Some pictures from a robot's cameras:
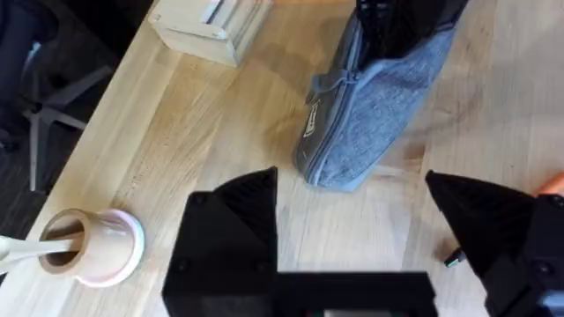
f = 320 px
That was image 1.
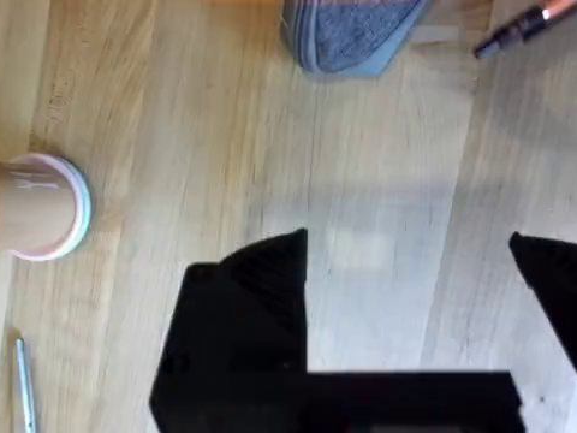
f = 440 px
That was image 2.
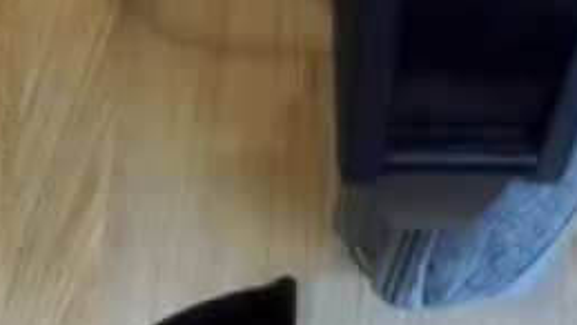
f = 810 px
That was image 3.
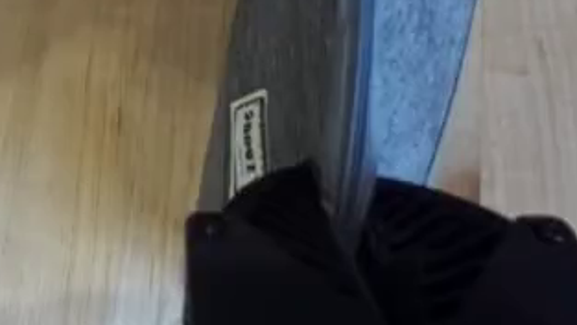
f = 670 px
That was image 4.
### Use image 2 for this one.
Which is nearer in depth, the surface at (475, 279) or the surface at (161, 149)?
The surface at (475, 279)

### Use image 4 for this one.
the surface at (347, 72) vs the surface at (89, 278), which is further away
The surface at (89, 278)

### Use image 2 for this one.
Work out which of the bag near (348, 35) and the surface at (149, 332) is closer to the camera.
The bag near (348, 35)

